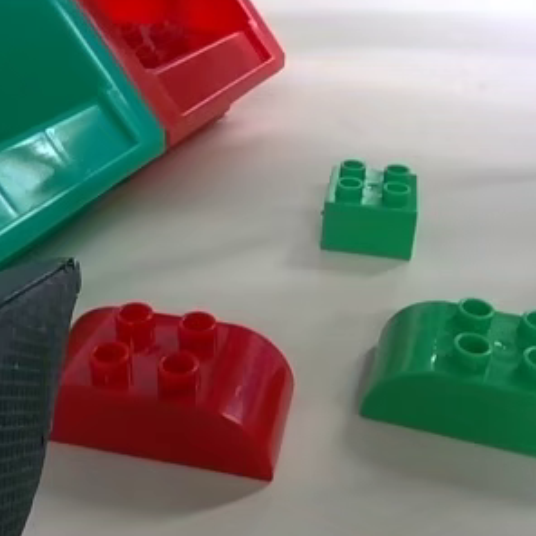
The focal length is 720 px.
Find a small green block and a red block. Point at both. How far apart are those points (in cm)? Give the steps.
Small green block: pixel (370, 205), depth ≈ 24.2 cm
Red block: pixel (189, 390), depth ≈ 15.8 cm
Gap in the image plane ≈ 6.9 cm
Depth gap = 24.2 − 15.8 = 8.4 cm
Distance = √(gap in the image plane² + depth gap²) = √(6.9² + 8.4²) = 10.9 cm
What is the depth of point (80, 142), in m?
0.226
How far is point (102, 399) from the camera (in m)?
0.159
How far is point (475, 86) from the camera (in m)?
0.426
